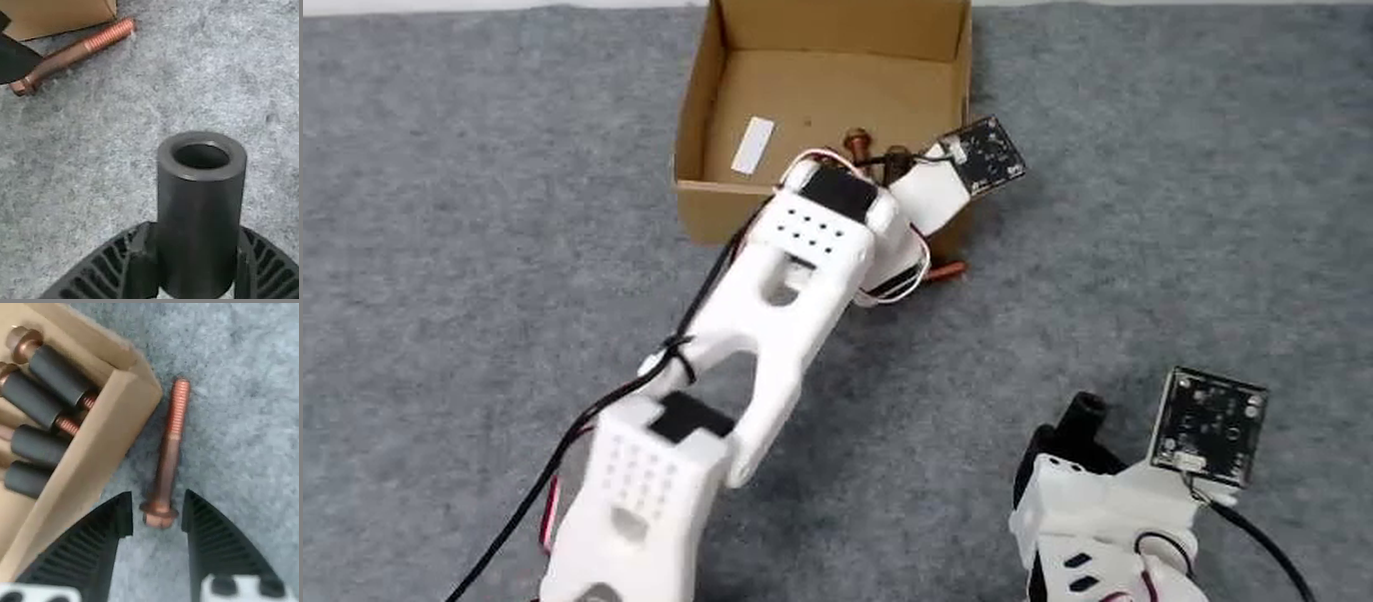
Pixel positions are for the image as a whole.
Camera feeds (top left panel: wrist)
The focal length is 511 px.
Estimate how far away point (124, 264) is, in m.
0.112
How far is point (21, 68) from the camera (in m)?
0.223
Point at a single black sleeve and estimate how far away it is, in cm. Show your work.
Pixel: (200, 207)
Edge pixels: (157, 216), (240, 217)
Size in the image = √((240 − 157)² + (217 − 216)²) = 83 px
True size ≈ 1.9 cm
Distance from the camera = focal length × true size ÷ size in the image = 511 × 1.9 ÷ 83 = 11.7 cm
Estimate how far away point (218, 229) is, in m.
0.114
